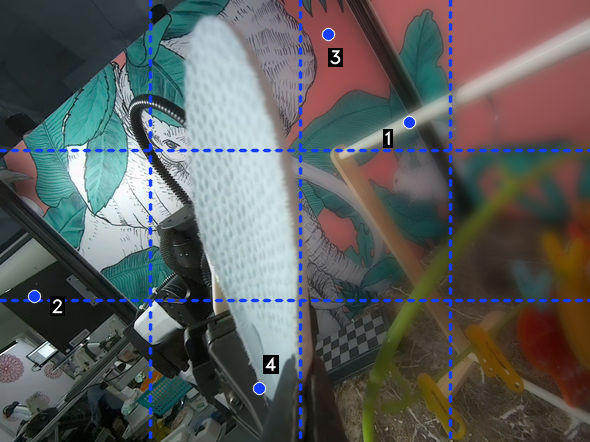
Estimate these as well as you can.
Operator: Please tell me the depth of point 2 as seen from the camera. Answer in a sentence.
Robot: It's 29.7 in away.
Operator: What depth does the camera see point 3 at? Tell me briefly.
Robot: About 27.6 in from the camera.
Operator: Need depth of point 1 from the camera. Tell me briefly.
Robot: 9.4 in or so.
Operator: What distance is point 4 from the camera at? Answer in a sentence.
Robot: That's 5.8 in.
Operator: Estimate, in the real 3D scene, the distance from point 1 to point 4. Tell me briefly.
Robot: ~9.6 in
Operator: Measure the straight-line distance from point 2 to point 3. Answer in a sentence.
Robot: It's about 44.2 in.
